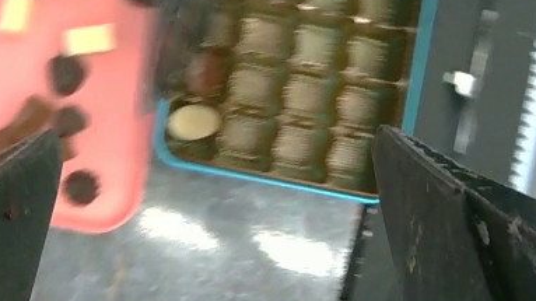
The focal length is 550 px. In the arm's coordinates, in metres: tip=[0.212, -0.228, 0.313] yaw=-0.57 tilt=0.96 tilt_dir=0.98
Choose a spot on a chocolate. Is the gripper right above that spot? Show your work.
Chocolate: at (66, 69)
Spot straight below the gripper: (210, 123)
Gap right in the image ≈ -0.113 m
Gap up in the image ≈ 0.043 m
Image right, in the arm's axes = (cos(yaw), sin(yaw)) = (cos(-0.57), sin(-0.57)) = (0.842, -0.540)
Image up, in the arm's axes = (-sin(yaw), cos(yaw)) = (0.540, 0.842)
Move = gap right × image right + gap up × image up = -0.113 × (0.842, -0.540) + 0.043 × (0.540, 0.842) = (-0.072, 0.097) m
Target = tip + move = (0.212, -0.228) + (-0.072, 0.097) = (0.140, -0.131) m
Distance to move = √((-0.072)² + 0.097²) = 0.121 m
Lined up (within 0.02 m)? 0.121 ≥ 0.02, so no
